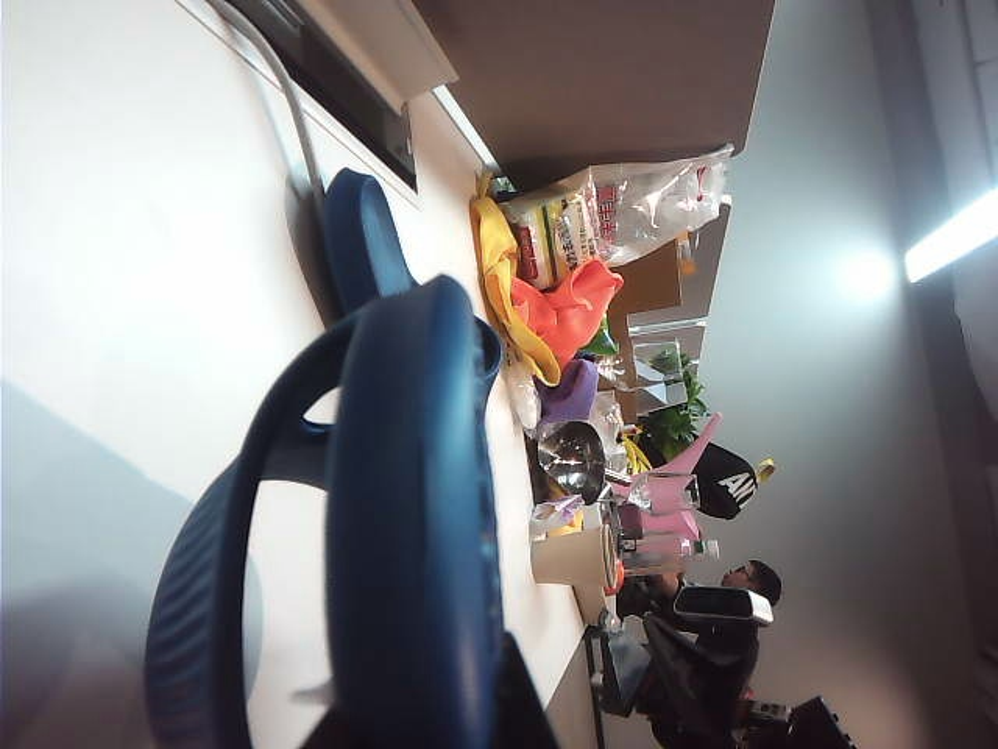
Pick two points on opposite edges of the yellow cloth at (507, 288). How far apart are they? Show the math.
Real size: about 22.8 cm
Edges: (476, 199), (538, 377)
Size in the image = sqrt((538 - 476)^2 + (377 - 199)^2) = 188 px
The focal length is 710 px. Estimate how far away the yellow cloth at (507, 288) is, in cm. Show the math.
Distance = focal length * real size / size in the image = 710 * 22.8 / 188 = 86.1 cm
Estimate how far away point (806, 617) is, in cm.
423.1
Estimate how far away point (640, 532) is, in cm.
145.9
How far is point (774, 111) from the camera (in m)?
4.125
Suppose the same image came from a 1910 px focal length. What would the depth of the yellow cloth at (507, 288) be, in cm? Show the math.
Distance = focal length * real size / size in the image = 1910 * 22.8 / 188 = 231.6 cm
